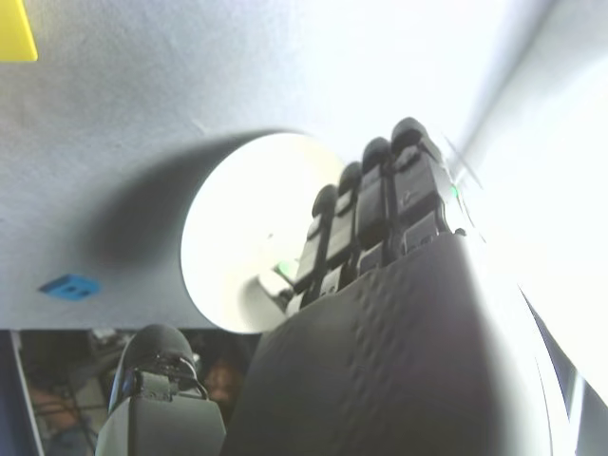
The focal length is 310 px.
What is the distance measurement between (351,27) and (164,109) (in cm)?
12.7

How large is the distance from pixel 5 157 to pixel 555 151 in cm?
50.8

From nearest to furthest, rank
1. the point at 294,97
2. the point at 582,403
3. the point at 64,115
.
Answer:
the point at 64,115
the point at 294,97
the point at 582,403

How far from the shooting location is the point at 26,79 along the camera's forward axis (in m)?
0.133

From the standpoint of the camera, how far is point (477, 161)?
0.503 meters

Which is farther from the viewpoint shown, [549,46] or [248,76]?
[549,46]

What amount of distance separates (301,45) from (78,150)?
0.144 m

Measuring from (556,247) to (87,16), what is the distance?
58.8 centimetres

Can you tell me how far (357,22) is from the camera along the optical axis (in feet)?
0.651

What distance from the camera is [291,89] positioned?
0.218m

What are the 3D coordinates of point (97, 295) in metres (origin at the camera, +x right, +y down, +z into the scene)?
(-0.242, 0.056, 0.331)

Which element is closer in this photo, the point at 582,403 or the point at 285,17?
the point at 285,17

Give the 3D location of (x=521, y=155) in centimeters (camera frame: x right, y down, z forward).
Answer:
(26.9, -12.0, 42.9)

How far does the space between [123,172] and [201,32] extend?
106 millimetres

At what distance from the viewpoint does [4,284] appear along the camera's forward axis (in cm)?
24.0

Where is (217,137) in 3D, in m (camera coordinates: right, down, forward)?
(-0.077, -0.075, 0.222)

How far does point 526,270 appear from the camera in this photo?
1.889ft

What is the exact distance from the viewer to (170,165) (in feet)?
0.733

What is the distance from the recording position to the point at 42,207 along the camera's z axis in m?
0.197

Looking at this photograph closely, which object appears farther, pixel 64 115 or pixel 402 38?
pixel 402 38

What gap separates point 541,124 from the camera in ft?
1.230

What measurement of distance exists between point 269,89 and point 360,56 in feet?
0.236

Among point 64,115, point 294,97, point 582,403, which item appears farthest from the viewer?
point 582,403
